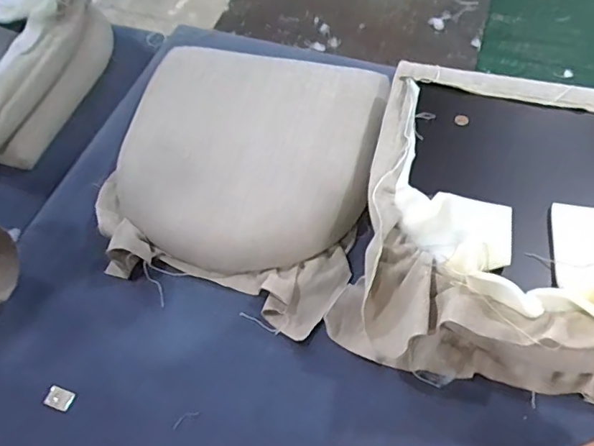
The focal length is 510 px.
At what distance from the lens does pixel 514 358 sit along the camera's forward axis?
2.323 ft

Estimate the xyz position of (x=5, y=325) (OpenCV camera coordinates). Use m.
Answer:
(-0.443, 0.156, 0.781)

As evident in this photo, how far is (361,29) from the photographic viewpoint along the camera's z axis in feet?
7.603

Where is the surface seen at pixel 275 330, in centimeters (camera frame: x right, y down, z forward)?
(-3.2, 15.9, 75.9)

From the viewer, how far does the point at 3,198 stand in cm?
82.6

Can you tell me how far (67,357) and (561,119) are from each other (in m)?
0.840

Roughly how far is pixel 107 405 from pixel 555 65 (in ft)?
7.284

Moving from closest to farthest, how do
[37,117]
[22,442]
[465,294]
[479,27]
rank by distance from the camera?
[465,294], [22,442], [37,117], [479,27]

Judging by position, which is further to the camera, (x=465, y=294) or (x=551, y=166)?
(x=551, y=166)

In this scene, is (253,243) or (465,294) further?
(253,243)

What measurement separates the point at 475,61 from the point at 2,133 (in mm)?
1939

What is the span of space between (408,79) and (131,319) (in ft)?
1.932

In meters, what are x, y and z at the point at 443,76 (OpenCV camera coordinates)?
(0.245, -0.245, 0.860)

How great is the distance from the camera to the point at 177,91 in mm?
925

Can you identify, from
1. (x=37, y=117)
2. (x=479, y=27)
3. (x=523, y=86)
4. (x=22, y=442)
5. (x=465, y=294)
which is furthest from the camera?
(x=479, y=27)

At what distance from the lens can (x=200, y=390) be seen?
71.3 centimetres

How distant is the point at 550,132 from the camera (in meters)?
0.798

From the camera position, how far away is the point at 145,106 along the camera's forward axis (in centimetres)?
92.2

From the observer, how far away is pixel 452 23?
92.28 inches

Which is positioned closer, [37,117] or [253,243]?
[253,243]

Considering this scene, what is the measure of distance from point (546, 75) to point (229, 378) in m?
1.999

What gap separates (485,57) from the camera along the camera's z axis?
7.206 ft

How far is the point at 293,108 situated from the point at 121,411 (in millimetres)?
549
